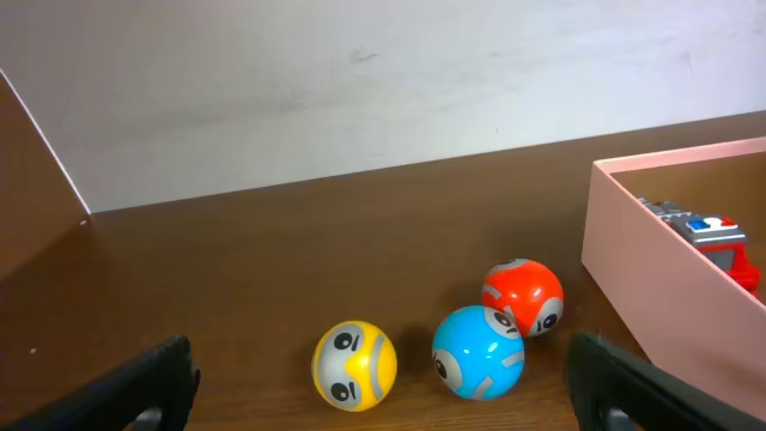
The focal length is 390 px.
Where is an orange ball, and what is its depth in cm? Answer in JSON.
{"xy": [522, 291], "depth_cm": 27.2}
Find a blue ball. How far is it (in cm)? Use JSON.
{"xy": [476, 351], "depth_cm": 23.3}
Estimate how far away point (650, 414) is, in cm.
6.7
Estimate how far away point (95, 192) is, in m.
0.669
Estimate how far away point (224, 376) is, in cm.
31.2
